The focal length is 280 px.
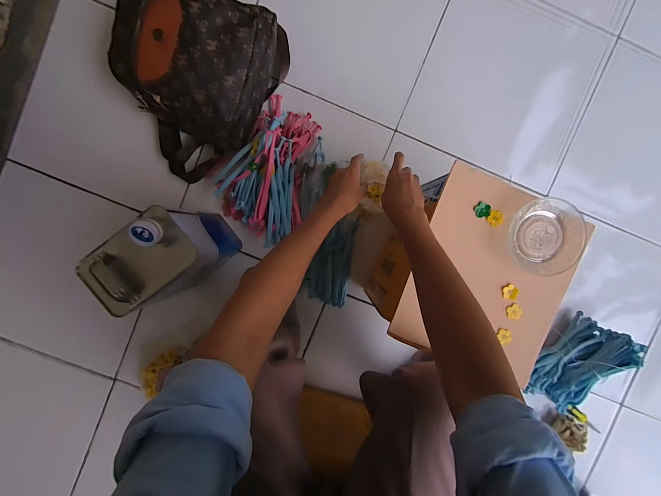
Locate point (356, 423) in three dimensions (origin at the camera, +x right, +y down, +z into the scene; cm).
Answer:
(5.1, 34.5, 55.7)

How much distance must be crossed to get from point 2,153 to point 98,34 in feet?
1.114

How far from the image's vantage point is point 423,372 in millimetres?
349

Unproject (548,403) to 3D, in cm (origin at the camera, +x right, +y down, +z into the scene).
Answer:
(55.2, 39.4, 71.9)

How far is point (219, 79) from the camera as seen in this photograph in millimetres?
509

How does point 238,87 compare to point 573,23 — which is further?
point 573,23

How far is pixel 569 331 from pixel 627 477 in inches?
32.96

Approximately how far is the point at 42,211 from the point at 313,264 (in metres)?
0.700

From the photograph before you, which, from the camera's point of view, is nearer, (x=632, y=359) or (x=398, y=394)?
(x=398, y=394)

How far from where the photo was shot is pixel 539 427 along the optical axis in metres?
0.208

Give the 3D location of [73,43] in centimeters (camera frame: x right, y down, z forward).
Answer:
(-57.5, -45.8, 63.5)

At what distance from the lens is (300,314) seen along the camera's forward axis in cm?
67.0

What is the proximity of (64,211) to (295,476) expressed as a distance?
33.74 inches

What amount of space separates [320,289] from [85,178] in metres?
0.684

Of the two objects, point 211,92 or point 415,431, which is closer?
point 415,431

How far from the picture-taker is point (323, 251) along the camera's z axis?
2.172 ft

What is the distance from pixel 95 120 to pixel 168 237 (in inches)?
20.63

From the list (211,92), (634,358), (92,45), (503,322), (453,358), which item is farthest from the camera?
(92,45)

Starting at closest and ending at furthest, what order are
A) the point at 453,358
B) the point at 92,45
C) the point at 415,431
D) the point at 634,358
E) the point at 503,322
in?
the point at 453,358, the point at 415,431, the point at 503,322, the point at 634,358, the point at 92,45

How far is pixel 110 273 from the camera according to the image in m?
0.426

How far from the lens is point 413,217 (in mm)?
376

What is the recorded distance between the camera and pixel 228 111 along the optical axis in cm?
53.6

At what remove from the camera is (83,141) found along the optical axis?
0.704 meters
